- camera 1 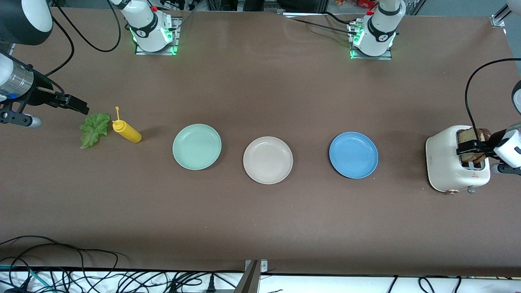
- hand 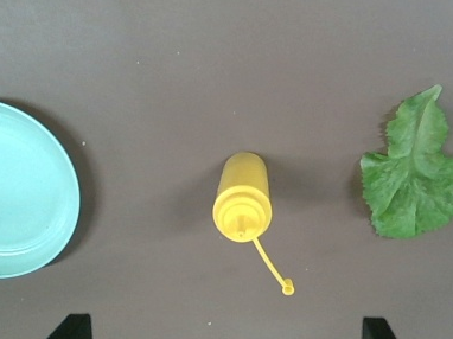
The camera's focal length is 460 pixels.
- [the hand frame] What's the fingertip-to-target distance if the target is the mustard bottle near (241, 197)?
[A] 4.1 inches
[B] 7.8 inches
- B
